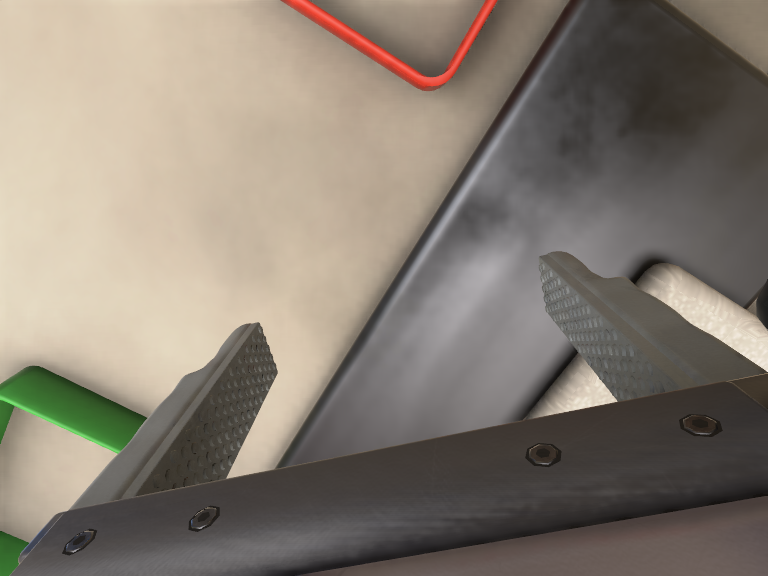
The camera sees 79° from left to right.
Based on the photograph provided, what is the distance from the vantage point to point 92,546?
7.0 cm

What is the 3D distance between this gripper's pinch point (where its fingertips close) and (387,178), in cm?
6.8

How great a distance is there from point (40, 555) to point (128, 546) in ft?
0.05

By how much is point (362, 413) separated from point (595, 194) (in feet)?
0.50

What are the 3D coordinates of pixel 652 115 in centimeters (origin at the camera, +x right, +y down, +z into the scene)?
(10.9, -7.0, 19.0)

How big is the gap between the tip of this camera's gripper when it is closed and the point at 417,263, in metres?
0.04

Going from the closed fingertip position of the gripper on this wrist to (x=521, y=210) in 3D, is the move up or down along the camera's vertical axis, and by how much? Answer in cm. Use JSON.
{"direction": "up", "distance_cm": 4.5}

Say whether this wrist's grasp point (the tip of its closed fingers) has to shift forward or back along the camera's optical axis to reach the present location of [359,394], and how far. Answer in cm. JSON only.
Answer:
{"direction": "forward", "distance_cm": 5.2}

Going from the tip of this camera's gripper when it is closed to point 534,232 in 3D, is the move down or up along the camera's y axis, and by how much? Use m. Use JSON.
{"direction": "up", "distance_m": 0.036}

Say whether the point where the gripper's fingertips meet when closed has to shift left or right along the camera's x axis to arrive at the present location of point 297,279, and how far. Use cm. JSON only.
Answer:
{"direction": "left", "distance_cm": 5.0}

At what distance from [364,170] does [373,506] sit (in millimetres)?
172

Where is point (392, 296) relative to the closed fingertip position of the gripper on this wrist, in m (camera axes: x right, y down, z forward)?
(-0.003, -0.008, 0.035)

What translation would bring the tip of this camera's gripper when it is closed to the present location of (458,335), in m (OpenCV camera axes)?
(0.029, 0.011, 0.040)

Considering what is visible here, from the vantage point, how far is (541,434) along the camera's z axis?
0.07m

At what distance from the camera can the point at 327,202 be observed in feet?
0.72

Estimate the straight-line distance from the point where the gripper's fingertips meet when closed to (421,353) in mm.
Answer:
49

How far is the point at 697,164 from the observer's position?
0.643 feet

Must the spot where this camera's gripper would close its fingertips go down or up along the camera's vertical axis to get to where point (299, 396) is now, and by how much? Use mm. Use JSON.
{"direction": "down", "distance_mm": 47}

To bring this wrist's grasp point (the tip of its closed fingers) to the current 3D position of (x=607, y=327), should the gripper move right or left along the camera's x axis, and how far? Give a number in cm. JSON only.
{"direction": "right", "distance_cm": 5.0}

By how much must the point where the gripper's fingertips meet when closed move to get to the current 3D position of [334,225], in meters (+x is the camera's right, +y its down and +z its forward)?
(-0.030, -0.041, 0.037)
